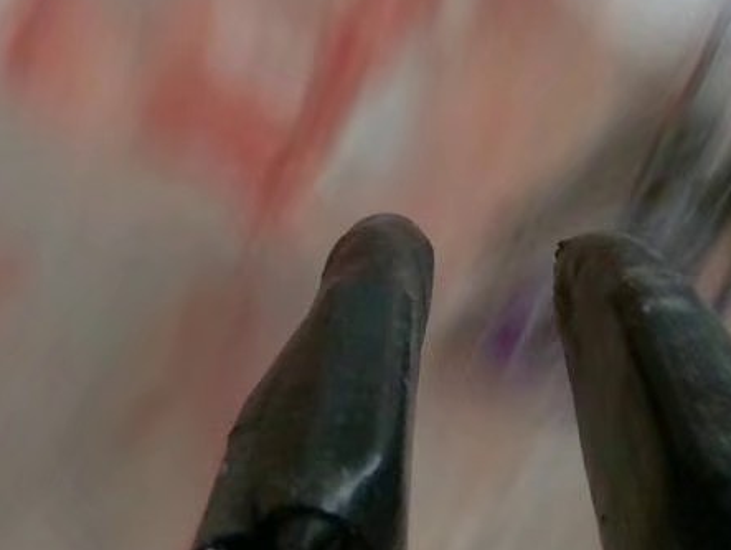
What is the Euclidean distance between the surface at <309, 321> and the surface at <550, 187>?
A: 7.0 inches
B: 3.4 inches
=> B
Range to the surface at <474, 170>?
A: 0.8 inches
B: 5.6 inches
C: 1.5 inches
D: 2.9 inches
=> B
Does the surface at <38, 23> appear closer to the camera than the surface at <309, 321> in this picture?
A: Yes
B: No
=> B
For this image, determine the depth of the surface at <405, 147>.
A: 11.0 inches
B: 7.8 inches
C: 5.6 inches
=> C
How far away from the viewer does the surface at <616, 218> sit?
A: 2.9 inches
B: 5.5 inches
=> B
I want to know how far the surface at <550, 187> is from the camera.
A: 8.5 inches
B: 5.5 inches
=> B
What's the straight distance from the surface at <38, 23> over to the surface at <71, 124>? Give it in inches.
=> 0.8 inches.
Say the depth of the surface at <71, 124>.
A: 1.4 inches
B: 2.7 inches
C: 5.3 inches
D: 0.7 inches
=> C
